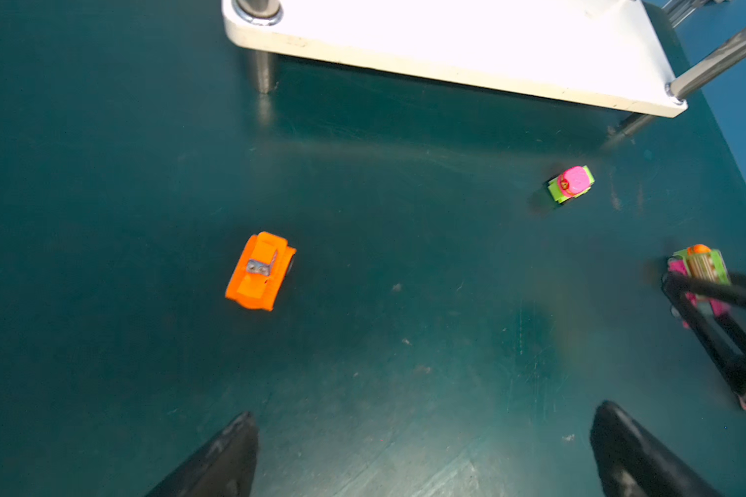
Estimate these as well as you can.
Question: am i left of the orange car at pixel (261, 271)
Format: JSON
Answer: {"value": false}

Question: Distance from the jaw tips to the orange car at pixel (261, 271) along the approach axis, in metres? Format: JSON
Answer: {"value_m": 0.111}

